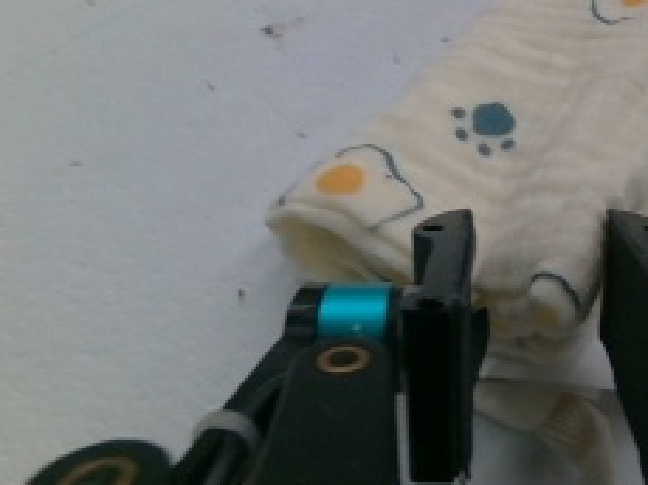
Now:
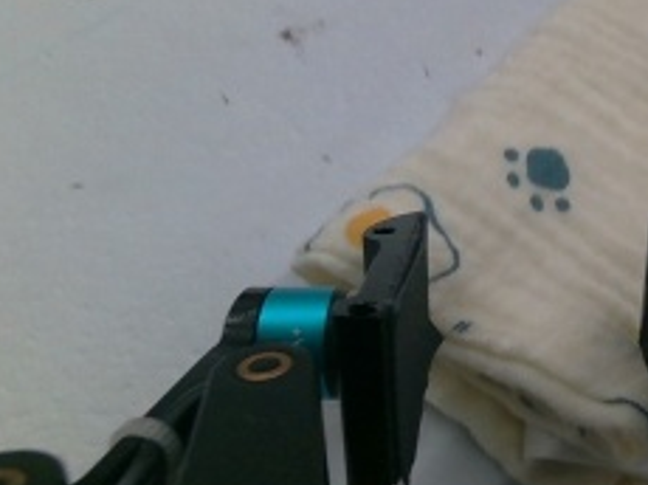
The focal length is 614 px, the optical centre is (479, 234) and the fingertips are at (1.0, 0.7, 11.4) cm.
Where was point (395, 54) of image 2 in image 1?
[367, 44]
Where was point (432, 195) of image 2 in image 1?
[391, 151]
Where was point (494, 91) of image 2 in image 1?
[443, 62]
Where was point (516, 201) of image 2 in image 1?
[466, 150]
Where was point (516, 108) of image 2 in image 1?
[463, 73]
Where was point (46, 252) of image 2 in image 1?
[47, 219]
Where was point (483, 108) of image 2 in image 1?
[433, 76]
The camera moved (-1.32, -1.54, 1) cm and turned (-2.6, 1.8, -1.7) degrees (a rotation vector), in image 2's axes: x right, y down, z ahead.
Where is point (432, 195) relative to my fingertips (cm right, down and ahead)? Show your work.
Match in image 1: (391, 151)
Lens distortion: small
Corrected for the turn = (391, 151) rotated by (2.6, -1.8, 1.7) degrees = (373, 119)
Shift in y = 119 - 195 = -76 px
Pixels from centre = 119 - 234 = -115 px
Depth = (focal length × move down - pixels from centre × move ahead) / shift = (614 × (-1.54) - (-115) × 1) / (-76) = (-945.56 - (-115)) / (-76) = -830.56 / (-76) = 10.9 cm
Right of the camera = (x - centre x) × depth / focal length = (432 - 479) × 10.9 / 614 = -0.8 cm
Down from the camera = (y - centre y) × depth / focal length = (195 - 234) × 10.9 / 614 = -0.7 cm
From the fingertips = (right, down, depth) - fingertips = (-0.8, -0.7, 10.9) - (1.0, 0.7, 11.4) = (-1.8, -1.4, -0.5) cm
Between the fingers? maybe
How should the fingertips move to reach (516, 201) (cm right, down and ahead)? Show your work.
Match in image 1: (466, 150)
Lens distortion: small
Corrected for the turn = (466, 150) rotated by (2.6, -1.8, 1.7) degrees = (449, 121)
Shift in y = 121 - 201 = -80 px
Pixels from centre = 121 - 234 = -113 px
Depth = (focal length × move down - pixels from centre × move ahead) / shift = (614 × (-1.54) - (-113) × 1) / (-80) = (-945.56 - (-113)) / (-80) = -832.56 / (-80) = 10.4 cm
Right of the camera = (x - centre x) × depth / focal length = (516 - 479) × 10.4 / 614 = 0.6 cm
Down from the camera = (y - centre y) × depth / focal length = (201 - 234) × 10.4 / 614 = -0.6 cm
From the fingertips = (right, down, depth) - fingertips = (0.6, -0.6, 10.4) - (1.0, 0.7, 11.4) = (-0.4, -1.3, -1.0) cm
Between the fingers? maybe
